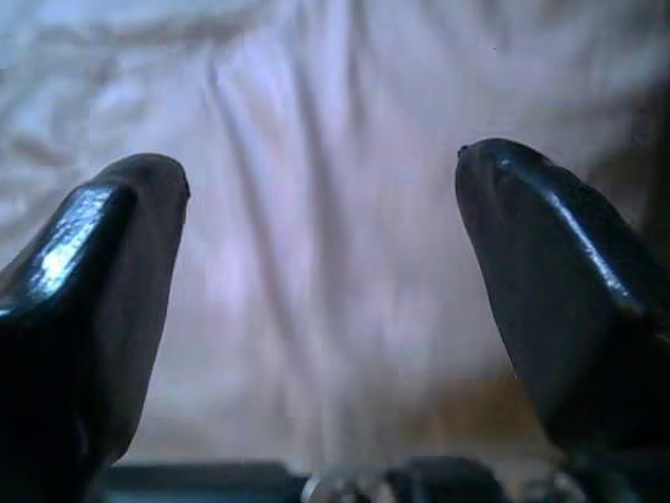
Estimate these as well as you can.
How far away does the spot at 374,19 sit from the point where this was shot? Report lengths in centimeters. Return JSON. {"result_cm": 39.7}
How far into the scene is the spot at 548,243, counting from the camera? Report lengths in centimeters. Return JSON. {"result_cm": 6.9}
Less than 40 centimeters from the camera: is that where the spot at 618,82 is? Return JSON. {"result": true}
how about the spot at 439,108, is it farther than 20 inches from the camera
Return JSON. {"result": false}
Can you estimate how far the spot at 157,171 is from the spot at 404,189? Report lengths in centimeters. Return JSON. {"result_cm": 21.7}
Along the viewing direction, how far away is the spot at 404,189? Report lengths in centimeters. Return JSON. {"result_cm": 28.7}
